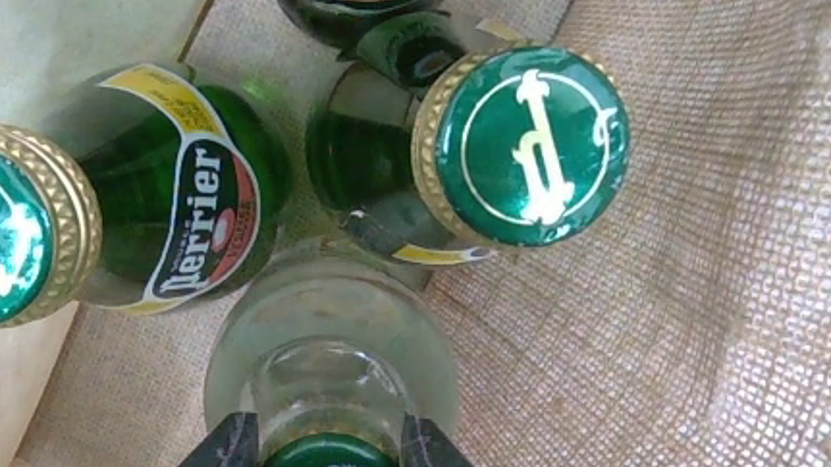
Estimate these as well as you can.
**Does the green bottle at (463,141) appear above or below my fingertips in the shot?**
In the shot, the green bottle at (463,141) is above the fingertips.

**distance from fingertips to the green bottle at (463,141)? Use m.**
I estimate 0.072 metres.

